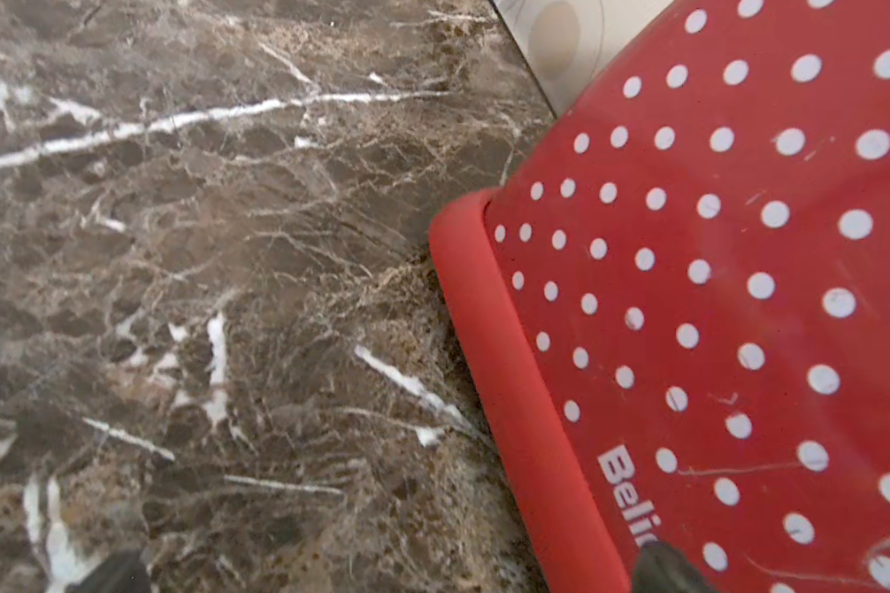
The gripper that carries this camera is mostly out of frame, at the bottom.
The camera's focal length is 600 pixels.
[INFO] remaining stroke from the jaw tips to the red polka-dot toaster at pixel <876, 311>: 4.9 cm
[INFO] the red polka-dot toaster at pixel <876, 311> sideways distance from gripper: 10.7 cm right
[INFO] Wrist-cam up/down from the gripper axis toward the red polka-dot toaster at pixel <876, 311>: up
